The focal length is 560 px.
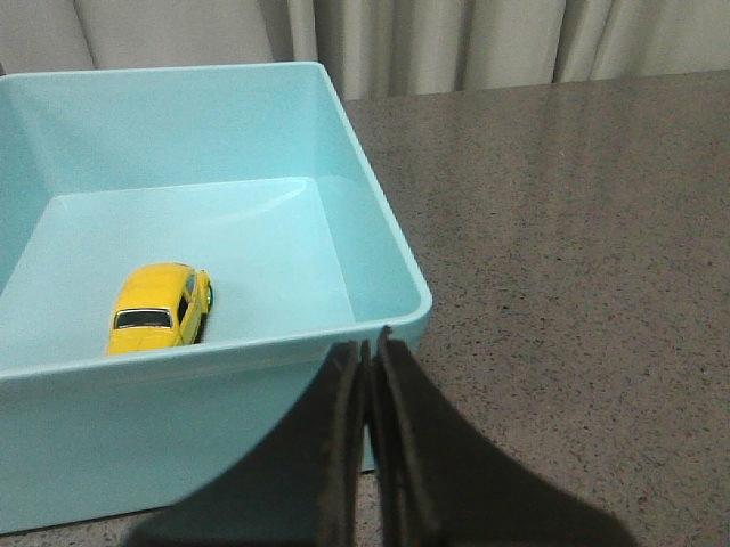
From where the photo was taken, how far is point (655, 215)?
0.453 m

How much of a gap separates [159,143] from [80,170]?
0.219 ft

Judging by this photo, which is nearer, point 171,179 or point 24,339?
point 24,339

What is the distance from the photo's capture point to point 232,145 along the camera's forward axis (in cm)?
46.2

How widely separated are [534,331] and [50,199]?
384 millimetres

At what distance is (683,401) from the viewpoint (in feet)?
0.980

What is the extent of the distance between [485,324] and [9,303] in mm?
298

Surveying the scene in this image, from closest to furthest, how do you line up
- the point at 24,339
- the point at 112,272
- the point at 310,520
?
the point at 310,520, the point at 24,339, the point at 112,272

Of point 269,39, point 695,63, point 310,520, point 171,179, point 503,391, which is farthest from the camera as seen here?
point 695,63

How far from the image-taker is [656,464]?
0.268 meters

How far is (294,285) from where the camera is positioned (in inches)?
14.53

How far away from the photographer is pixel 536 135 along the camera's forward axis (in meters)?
0.587

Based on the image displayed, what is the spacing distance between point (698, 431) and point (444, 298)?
15.4 cm

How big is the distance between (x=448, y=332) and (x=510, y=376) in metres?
0.046

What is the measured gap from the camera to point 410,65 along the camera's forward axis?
0.691 meters

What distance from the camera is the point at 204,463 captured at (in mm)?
231

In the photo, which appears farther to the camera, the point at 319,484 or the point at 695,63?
the point at 695,63

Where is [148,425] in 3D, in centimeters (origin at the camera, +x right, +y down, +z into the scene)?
(-8.0, 6.6, 20.8)

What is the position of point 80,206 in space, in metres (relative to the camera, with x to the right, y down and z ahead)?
(-0.227, -0.033, 0.449)

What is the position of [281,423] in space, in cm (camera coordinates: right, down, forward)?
(-1.3, 2.6, 8.4)

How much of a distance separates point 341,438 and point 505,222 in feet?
1.261

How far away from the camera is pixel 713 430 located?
0.931ft

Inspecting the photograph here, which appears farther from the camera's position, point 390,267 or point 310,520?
point 390,267
